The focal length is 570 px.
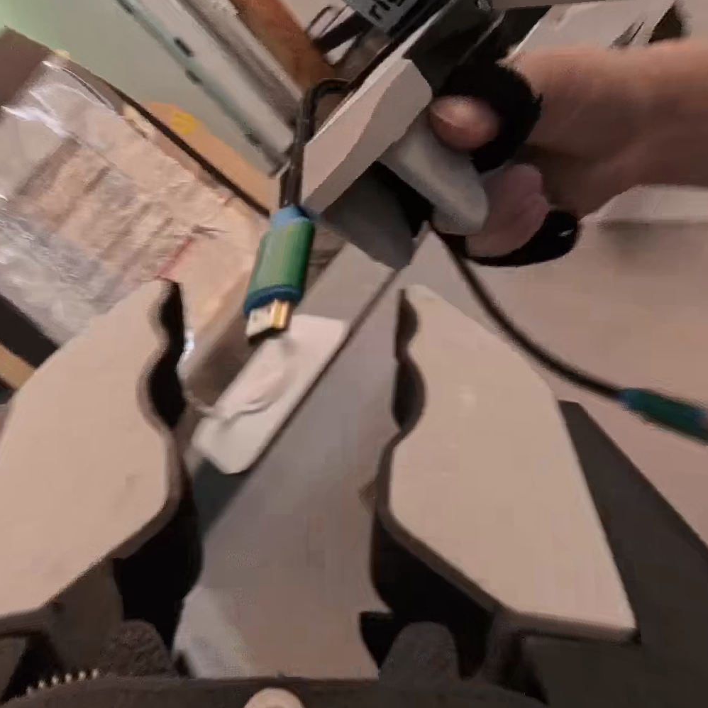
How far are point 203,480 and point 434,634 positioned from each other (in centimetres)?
66.8

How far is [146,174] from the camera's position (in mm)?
584

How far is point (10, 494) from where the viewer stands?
0.236ft

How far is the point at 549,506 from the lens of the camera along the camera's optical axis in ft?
0.258

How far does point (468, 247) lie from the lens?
0.837 ft

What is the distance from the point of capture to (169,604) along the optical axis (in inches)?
3.02

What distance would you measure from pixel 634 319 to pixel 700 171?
7.86 inches

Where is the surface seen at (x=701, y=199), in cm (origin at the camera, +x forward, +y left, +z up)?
(46.9, -26.3, 12.1)

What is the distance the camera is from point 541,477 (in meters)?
0.083

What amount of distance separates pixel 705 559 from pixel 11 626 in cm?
8.0

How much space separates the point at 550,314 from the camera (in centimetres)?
49.8

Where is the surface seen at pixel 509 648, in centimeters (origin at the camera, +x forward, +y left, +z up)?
(6.6, -1.6, -3.2)

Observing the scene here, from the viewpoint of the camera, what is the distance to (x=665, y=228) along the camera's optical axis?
47.7 cm

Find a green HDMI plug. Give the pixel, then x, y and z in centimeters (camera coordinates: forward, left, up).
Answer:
(279, 273), at (14.6, 2.1, 2.1)

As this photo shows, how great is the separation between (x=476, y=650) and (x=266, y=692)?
2.7cm
